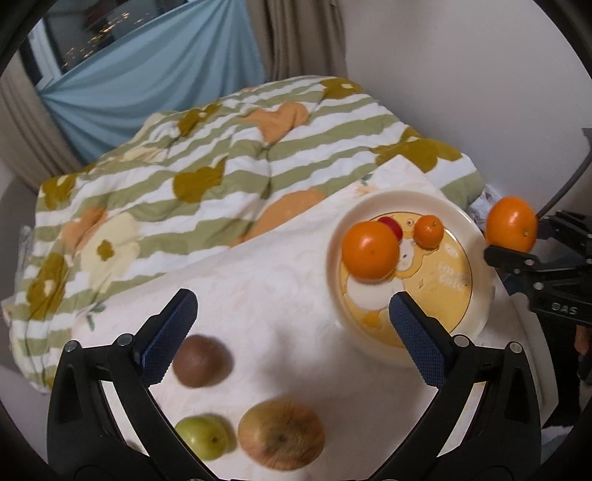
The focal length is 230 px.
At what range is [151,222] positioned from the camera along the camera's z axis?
566 millimetres

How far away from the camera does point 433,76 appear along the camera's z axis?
55.8 cm

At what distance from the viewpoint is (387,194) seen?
0.826 feet

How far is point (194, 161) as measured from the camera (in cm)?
70.3

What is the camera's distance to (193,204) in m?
0.58

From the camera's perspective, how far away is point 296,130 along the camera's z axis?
0.71 meters

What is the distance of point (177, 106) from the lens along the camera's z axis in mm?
1085

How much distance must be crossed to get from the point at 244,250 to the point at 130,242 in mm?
489

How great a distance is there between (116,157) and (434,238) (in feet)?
3.67

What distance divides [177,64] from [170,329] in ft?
4.52

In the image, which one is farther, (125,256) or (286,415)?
(125,256)

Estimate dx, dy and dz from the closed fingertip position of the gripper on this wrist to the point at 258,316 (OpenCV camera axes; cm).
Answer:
(-3.8, 6.1, 9.6)

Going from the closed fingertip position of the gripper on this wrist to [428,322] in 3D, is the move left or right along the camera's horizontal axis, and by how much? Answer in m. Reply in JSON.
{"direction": "right", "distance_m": 0.055}

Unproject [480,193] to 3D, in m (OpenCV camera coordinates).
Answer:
(0.459, -0.081, 0.417)

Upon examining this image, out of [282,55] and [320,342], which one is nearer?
[320,342]

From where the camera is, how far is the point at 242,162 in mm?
568

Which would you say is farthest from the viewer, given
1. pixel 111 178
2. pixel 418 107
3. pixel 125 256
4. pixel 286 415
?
pixel 418 107

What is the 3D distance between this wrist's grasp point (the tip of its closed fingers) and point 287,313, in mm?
110

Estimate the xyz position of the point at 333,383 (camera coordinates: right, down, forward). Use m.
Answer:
(0.037, 0.150, 0.178)

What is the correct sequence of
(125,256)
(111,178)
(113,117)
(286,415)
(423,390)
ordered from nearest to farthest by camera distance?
(286,415), (423,390), (125,256), (111,178), (113,117)

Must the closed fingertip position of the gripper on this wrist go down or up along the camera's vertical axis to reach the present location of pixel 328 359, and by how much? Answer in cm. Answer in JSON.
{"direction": "down", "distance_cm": 9.5}

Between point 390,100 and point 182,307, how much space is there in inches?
43.16

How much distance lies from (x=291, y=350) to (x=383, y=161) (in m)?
0.45

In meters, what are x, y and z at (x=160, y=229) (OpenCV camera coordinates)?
(-0.372, 0.008, 0.554)

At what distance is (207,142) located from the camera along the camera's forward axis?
745mm

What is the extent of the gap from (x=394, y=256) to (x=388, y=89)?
95.8cm
